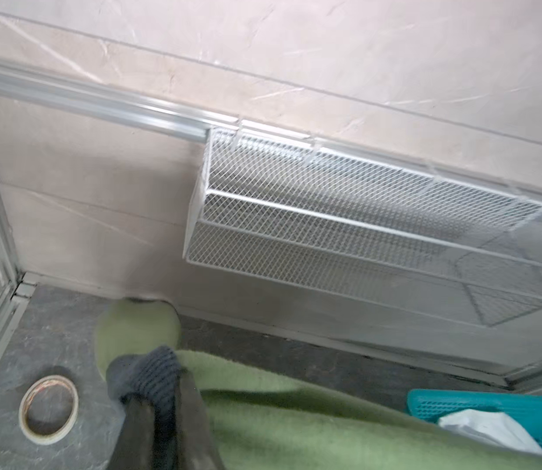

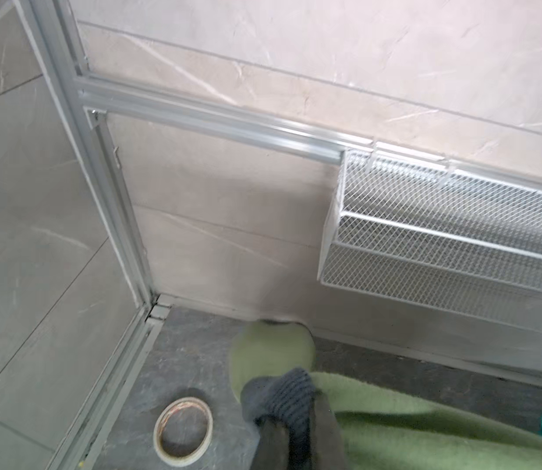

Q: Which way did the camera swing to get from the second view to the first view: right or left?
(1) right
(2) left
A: 1
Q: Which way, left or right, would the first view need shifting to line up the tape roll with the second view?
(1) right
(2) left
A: 1
